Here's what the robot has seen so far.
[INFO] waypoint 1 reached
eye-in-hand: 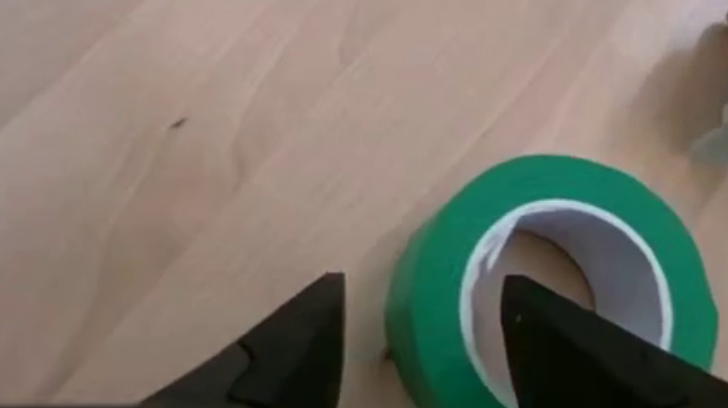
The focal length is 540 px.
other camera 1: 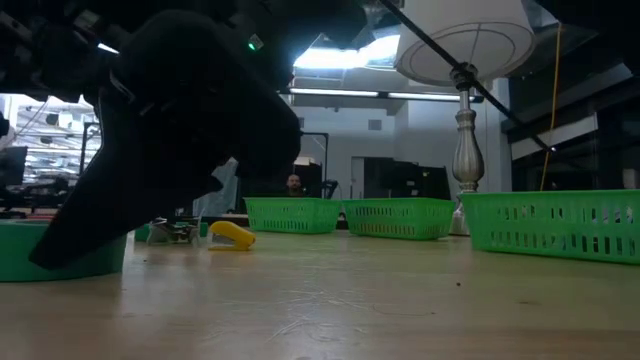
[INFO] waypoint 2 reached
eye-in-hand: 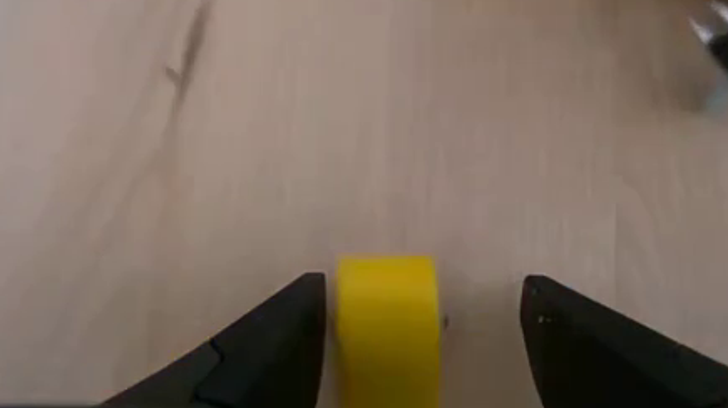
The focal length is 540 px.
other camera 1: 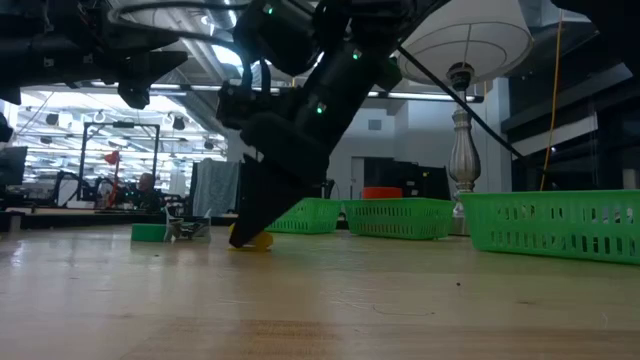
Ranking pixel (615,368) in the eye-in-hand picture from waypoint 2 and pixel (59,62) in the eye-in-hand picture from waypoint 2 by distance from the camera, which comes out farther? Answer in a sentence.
I'd go with pixel (59,62) in the eye-in-hand picture from waypoint 2.
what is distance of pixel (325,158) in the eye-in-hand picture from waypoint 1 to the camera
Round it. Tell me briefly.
Maybe 12 centimetres.
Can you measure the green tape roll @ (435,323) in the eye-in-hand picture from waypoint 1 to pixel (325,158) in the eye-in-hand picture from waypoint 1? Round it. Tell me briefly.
Close to 5 centimetres.
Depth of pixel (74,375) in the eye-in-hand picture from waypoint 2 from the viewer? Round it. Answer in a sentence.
Its depth is about 11 centimetres.
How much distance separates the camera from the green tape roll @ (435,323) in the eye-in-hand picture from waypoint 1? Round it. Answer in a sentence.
Its depth is about 9 centimetres.
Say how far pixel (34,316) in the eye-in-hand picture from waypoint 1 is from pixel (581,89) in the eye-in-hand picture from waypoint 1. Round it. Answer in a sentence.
I get 13 centimetres.
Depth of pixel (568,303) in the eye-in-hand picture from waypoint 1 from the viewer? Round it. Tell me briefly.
Close to 9 centimetres.
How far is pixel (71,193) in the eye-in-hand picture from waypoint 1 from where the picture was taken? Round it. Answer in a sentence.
Pixel (71,193) in the eye-in-hand picture from waypoint 1 sits about 11 centimetres away.
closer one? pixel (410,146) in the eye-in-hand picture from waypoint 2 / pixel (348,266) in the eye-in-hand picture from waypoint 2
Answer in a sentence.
Pixel (348,266) in the eye-in-hand picture from waypoint 2 sits closer.
